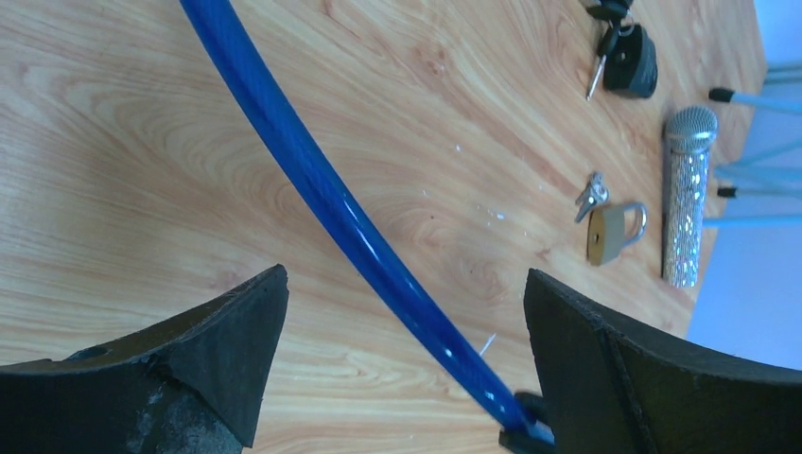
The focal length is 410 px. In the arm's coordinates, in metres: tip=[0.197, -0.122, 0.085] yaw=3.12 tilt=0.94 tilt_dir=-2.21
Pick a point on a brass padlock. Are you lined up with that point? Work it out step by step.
Brass padlock: pixel (608, 234)
Spot straight below the gripper: (305, 242)
Error right in the picture ≈ 0.309 m
Error up in the picture ≈ -0.025 m
Picture right, in the arm's axes = (cos(yaw), sin(yaw)) = (cos(3.12), sin(3.12)) = (-1.000, 0.022)
Picture up, in the arm's axes = (-sin(yaw), cos(yaw)) = (-0.022, -1.000)
Move = error right × picture right + error up × picture up = 0.309 × (-1.000, 0.022) + (-0.025) × (-0.022, -1.000) = (-0.308, 0.032) m
Goal = tip + move = (0.197, -0.122) + (-0.308, 0.032) = (-0.111, -0.090) m
Distance to move = √((-0.308)² + 0.032²) = 0.310 m
Lined up (within 0.02 m)? 0.310 ≥ 0.02, so no
